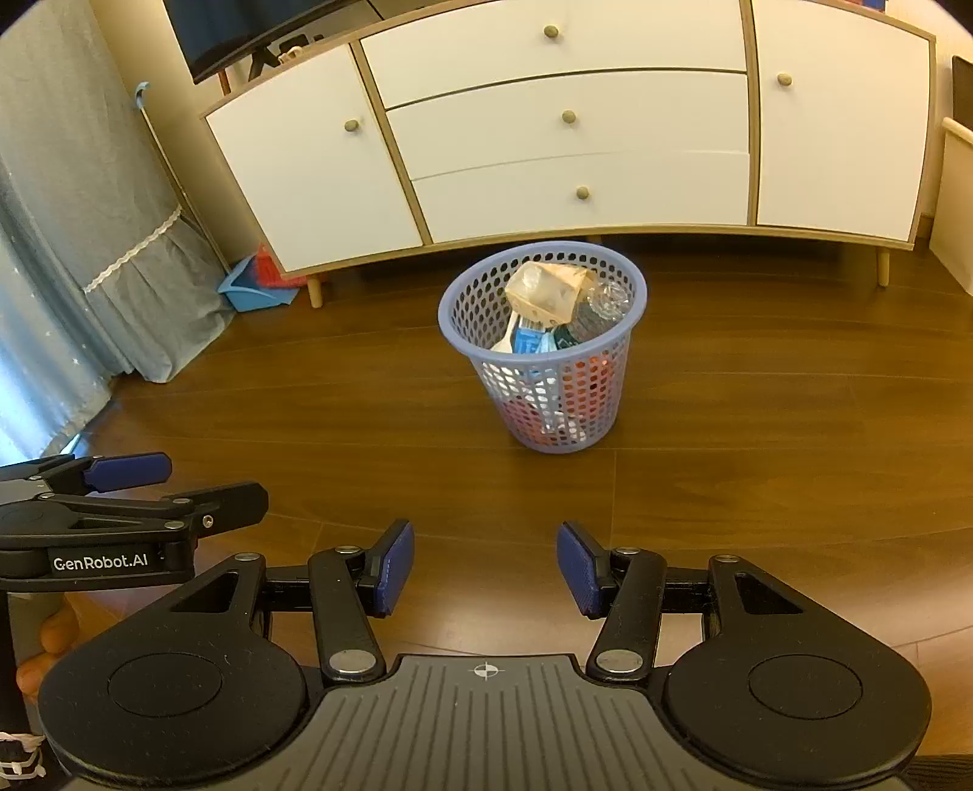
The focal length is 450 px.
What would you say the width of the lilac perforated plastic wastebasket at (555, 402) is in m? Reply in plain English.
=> 0.202 m
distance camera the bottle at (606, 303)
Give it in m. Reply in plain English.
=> Approximately 0.453 m.
